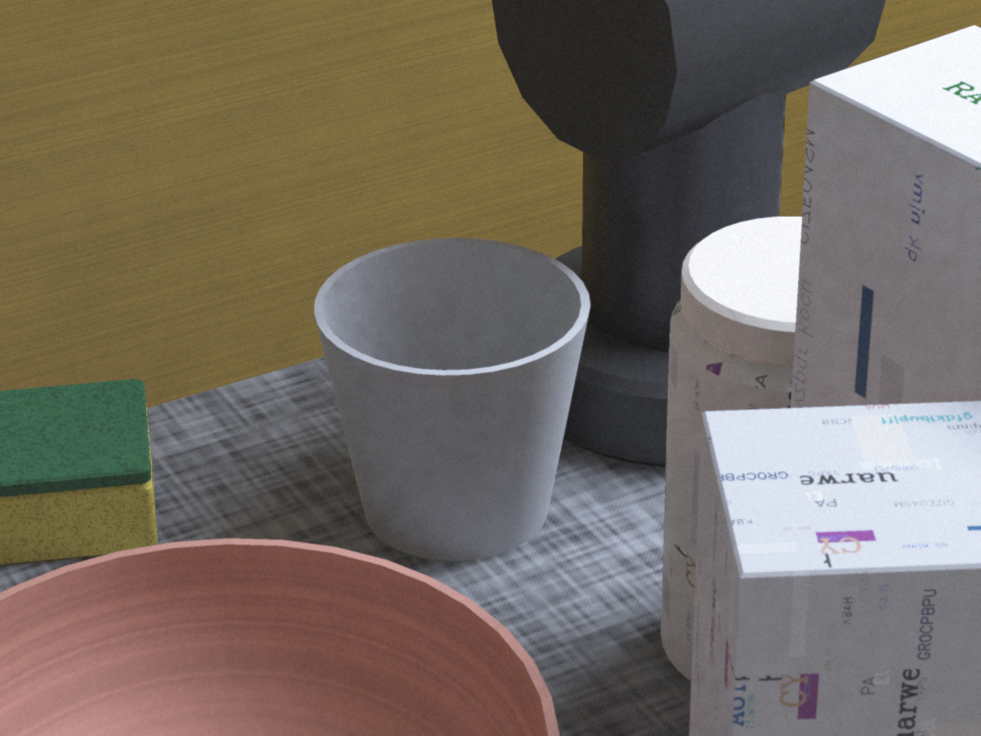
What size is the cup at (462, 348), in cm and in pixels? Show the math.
Real span ≈ 11.1 cm
Edges: (435, 239), (512, 548)
Apparent span = √((512 − 435)² + (548 − 239)²) = 318 px
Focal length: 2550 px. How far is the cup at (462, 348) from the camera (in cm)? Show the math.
Distance = focal length × real span ÷ apparent span = 2550 × 11.1 ÷ 318 = 89.0 cm
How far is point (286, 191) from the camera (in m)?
1.212
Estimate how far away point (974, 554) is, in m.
0.539
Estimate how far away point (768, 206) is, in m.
0.900
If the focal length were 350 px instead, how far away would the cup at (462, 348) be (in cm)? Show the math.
Distance = focal length × real span ÷ apparent span = 350 × 11.1 ÷ 318 = 12.2 cm
